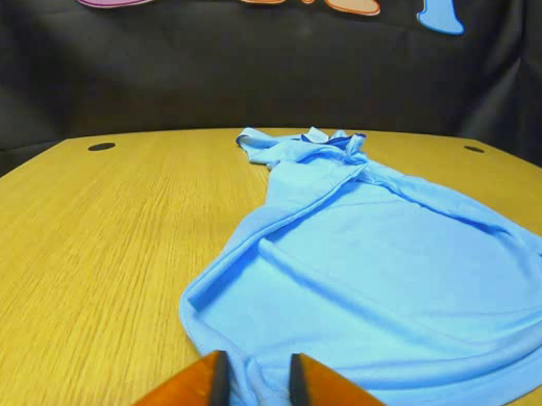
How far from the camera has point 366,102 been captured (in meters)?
0.718

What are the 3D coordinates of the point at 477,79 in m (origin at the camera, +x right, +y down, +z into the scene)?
(0.551, -0.389, 0.712)

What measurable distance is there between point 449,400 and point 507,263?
170 millimetres

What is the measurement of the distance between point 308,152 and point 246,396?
1.153 ft

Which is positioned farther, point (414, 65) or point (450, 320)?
point (414, 65)

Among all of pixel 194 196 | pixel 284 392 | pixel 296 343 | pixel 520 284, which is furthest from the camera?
pixel 194 196

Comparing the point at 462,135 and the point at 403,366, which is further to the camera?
the point at 462,135

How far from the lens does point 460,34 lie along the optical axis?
657 millimetres

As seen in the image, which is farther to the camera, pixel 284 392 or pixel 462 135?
pixel 462 135

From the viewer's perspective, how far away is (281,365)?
5.79 inches

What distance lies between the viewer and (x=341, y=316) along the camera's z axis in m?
0.186

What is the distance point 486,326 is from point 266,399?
0.147m

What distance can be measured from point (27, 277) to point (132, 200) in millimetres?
159

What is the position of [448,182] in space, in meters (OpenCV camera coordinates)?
(0.252, -0.037, 0.426)

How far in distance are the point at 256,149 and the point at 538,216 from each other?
0.426 m

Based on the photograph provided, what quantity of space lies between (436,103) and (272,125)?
0.427 metres

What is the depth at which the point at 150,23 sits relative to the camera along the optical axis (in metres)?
0.558

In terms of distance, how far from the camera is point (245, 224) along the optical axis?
0.890 feet

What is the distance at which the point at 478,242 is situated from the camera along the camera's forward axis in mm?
267

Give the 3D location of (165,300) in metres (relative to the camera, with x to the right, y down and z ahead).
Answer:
(-0.067, 0.069, 0.195)

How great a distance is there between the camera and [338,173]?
0.380 m

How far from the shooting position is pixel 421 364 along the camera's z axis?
0.139 meters

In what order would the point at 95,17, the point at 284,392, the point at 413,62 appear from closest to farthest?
the point at 284,392 → the point at 95,17 → the point at 413,62
